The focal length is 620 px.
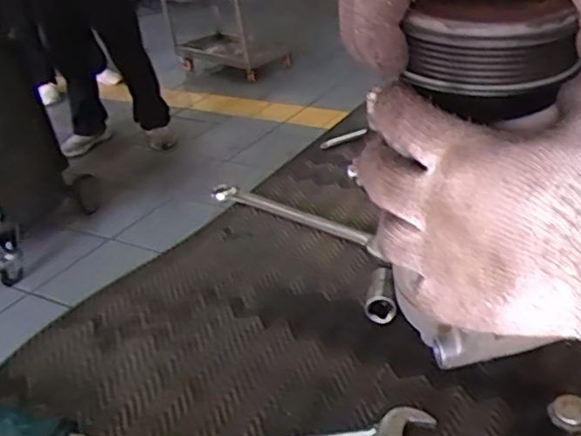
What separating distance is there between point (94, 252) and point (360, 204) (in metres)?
1.71

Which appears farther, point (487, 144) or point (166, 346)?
point (166, 346)

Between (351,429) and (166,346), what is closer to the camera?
(351,429)

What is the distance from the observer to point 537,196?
24.8 cm

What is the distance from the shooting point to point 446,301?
0.963 ft

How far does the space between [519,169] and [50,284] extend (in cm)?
193.6

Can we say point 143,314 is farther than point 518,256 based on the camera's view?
Yes

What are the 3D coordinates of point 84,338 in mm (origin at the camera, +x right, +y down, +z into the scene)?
(-130, 77, 445)

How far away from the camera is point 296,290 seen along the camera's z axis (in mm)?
473

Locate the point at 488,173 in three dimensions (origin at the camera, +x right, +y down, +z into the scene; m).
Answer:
(0.086, -0.019, 0.260)

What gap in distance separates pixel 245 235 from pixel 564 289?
1.104 ft

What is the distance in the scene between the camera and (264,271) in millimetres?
500

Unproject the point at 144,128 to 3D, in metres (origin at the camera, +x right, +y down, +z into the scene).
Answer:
(-0.603, -0.389, 2.791)

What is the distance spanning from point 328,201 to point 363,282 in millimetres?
134

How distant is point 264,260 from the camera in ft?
1.68

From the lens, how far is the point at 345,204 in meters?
0.58

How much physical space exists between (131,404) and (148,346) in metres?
0.04

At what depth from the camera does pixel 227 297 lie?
0.47 meters

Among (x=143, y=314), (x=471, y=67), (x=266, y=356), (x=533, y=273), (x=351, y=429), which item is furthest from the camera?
(x=143, y=314)

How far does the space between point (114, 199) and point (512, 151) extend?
7.322ft

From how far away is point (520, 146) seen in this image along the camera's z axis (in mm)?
260

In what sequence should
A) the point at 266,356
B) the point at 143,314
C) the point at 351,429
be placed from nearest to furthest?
the point at 351,429
the point at 266,356
the point at 143,314

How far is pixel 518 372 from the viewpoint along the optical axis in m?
0.36
